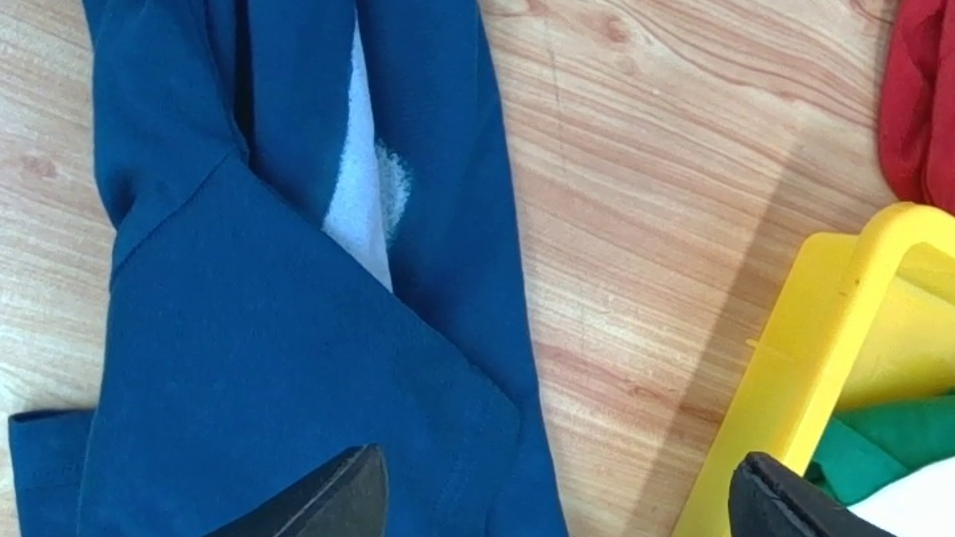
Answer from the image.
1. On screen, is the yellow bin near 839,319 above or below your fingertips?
Above.
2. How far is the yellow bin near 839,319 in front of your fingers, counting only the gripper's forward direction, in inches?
Approx. 4.1 in.
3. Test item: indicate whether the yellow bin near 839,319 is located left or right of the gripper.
Right.
